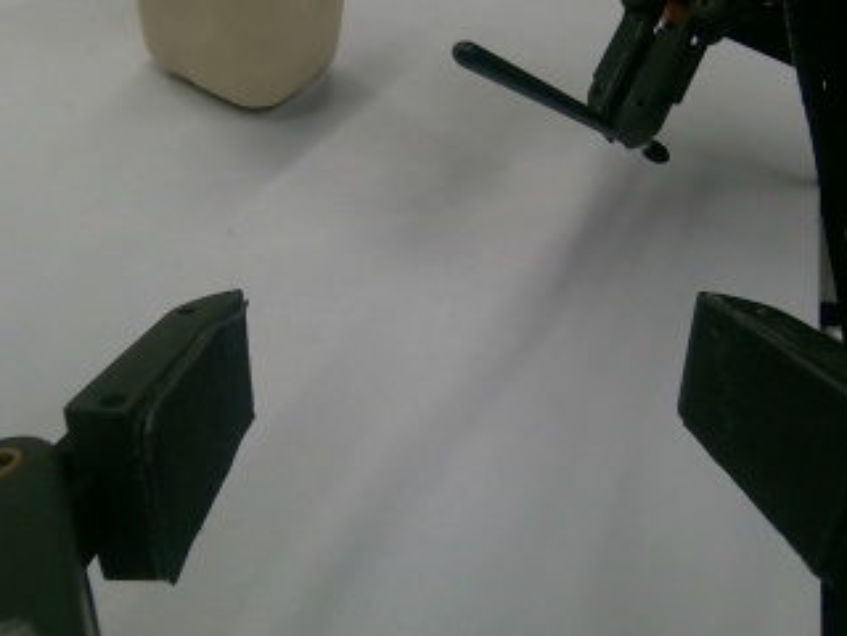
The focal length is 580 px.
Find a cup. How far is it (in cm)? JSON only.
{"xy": [244, 46], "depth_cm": 25.5}
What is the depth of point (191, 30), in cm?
25.8
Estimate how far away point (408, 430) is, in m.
0.202
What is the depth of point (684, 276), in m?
0.283
